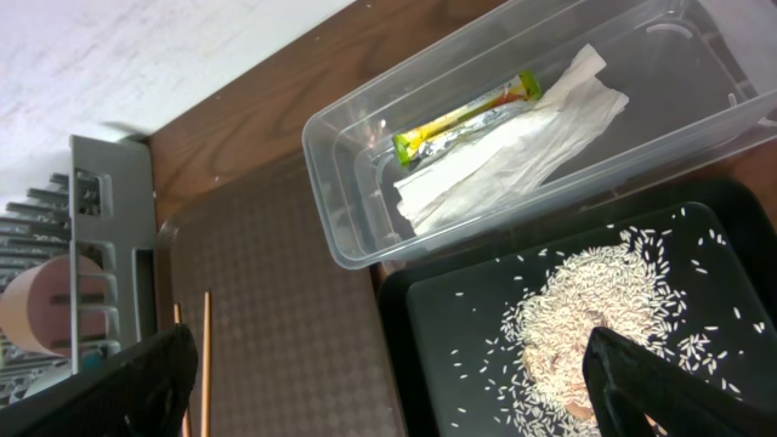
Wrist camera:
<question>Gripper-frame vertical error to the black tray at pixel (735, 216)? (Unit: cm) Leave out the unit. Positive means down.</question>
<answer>4.2</answer>
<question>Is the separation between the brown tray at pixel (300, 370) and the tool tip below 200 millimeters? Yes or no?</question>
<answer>no</answer>
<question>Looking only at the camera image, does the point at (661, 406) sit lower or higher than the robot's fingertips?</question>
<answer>lower</answer>
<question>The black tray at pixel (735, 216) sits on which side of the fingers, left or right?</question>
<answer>right</answer>
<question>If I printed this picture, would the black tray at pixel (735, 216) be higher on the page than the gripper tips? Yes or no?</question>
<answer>yes</answer>
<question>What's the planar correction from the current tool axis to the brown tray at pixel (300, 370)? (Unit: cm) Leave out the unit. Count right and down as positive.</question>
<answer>-8.8, 23.7</answer>
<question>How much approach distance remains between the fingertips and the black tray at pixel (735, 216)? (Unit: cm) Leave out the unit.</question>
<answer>17.9</answer>
